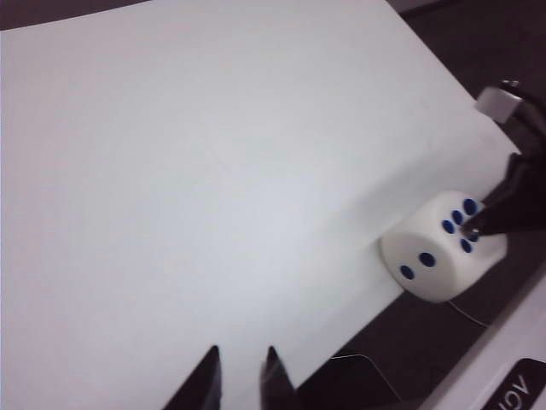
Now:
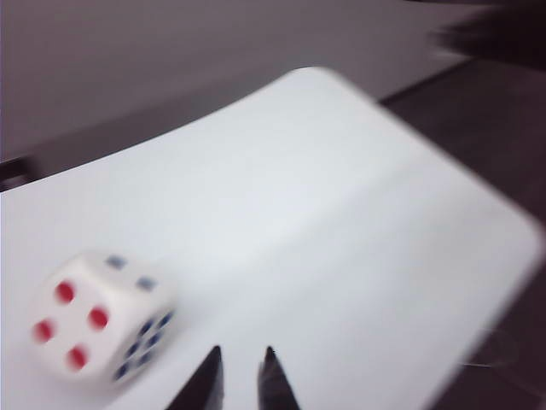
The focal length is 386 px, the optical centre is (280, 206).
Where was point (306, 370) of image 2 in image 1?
[278, 269]
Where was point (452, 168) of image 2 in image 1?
[453, 89]
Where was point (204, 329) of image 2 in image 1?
[176, 218]
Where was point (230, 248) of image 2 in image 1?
[210, 140]
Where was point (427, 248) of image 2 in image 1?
[415, 167]
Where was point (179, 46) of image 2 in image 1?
out of view
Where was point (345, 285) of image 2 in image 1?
[327, 193]
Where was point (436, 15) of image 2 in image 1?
out of view
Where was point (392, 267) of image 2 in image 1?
[377, 182]
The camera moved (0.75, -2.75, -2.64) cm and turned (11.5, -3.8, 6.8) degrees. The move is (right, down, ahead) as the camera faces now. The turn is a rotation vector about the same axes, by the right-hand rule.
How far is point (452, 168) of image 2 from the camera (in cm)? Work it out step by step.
Match in image 1: (453, 89)
Lens distortion: small
With the camera's turn undone = (453, 89) rotated by (-11.5, 3.8, -6.8) degrees = (466, 147)
Parallax in y = 147 - 168 = -21 px
Pixels from centre = 147 - 206 = -59 px
Depth = (focal length * move down - pixels from centre * move ahead) / parallax = (386 * (-2.75) - (-59) * (-2.64)) / (-21) = (-1061.5 - 155.76) / (-21) = -1217.26 / (-21) = 58.0 cm
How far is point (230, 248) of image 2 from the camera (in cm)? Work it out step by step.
Match in image 1: (210, 140)
Lens distortion: small
With the camera's turn undone = (210, 140) rotated by (-11.5, 3.8, -6.8) degrees = (234, 225)
Parallax in y = 225 - 248 = -23 px
Pixels from centre = 225 - 206 = 19 px
Depth = (focal length * move down - pixels from centre * move ahead) / parallax = (386 * (-2.75) - 19 * (-2.64)) / (-23) = (-1061.5 - (-50.16)) / (-23) = -1011.34 / (-23) = 44.0 cm
